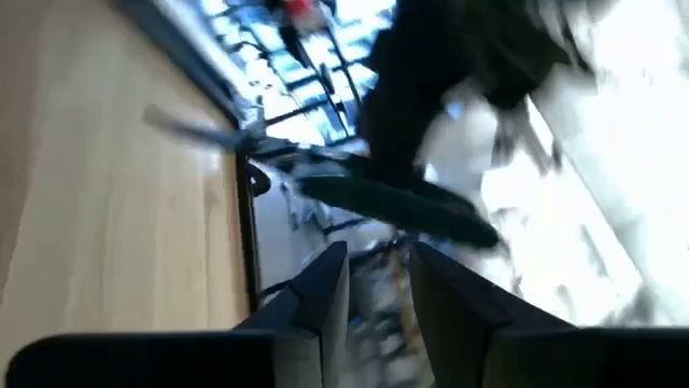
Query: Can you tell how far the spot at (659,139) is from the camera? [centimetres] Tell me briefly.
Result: The spot at (659,139) is at a depth of 268.9 cm.
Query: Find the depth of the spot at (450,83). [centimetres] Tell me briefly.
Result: Looking through the camera, the spot at (450,83) is about 18.1 cm away.
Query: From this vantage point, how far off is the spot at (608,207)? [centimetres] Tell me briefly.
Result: Looking through the camera, the spot at (608,207) is about 303.0 cm away.
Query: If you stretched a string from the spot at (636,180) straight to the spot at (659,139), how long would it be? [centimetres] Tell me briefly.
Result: From the spot at (636,180) to the spot at (659,139) it is 35.3 cm.
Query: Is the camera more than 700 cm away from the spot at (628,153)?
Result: nope
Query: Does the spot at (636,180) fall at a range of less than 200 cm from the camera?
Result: nope
